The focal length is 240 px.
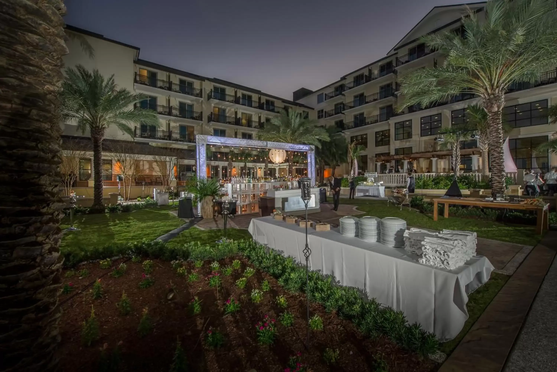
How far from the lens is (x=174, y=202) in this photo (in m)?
19.1

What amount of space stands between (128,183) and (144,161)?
3.23m

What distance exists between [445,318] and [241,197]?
10.7 meters

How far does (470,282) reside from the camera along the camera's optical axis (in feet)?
9.26

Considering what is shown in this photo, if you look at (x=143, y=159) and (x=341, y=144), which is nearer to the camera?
(x=143, y=159)

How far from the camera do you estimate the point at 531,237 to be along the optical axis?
6727 millimetres

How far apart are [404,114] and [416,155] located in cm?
847

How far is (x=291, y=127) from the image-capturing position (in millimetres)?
25000

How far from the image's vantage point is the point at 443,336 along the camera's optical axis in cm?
262

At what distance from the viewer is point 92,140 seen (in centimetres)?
1596

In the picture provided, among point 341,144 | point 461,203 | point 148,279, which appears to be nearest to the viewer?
point 148,279

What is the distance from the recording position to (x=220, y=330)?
284cm

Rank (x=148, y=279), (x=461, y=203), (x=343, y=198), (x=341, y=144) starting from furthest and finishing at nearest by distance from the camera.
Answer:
(x=341, y=144), (x=343, y=198), (x=461, y=203), (x=148, y=279)

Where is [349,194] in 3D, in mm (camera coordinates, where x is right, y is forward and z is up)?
(6307, 21812, -721)

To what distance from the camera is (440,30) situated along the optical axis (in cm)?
2548

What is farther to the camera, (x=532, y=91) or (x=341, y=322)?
(x=532, y=91)

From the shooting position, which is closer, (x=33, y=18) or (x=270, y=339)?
(x=33, y=18)

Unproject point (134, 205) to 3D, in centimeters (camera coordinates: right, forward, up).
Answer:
(-897, 1520, -118)

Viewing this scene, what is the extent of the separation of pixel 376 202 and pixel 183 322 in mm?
14861

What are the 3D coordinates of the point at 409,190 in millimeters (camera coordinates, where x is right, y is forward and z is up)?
(8804, 16422, -306)

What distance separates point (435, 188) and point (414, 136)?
13.0 metres

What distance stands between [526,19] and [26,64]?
14.9 metres

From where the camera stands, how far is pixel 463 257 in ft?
9.21
